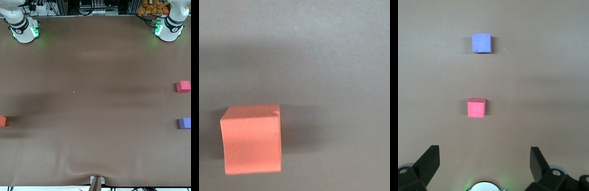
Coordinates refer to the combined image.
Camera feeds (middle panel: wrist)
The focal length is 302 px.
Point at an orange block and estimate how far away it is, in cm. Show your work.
Location: (252, 139)
Edges: (222, 141), (281, 138)
Apparent size = √((281 - 222)² + (141 - 138)²) = 59 px
True size ≈ 5.9 cm
Depth = focal length × true size / apparent size = 302 × 5.9 / 59 = 30.2 cm
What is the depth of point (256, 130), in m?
0.302
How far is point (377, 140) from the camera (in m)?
0.382
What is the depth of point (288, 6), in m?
0.336
